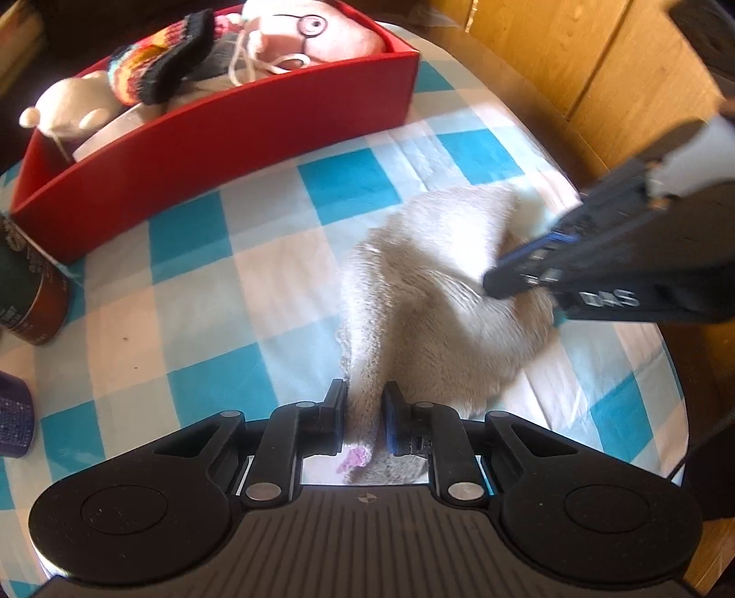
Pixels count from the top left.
dist the cream fleece cloth near 441,295 to the red box near 221,152 - 16 centimeters
dist the spot at pixel 406,238 to the checked tablecloth near 193,285 - 12 centimeters
dist the spot at pixel 547,75 to the spot at pixel 390,294 - 70 centimeters
dist the spot at pixel 424,560 to the spot at pixel 261,487 - 4 centimeters
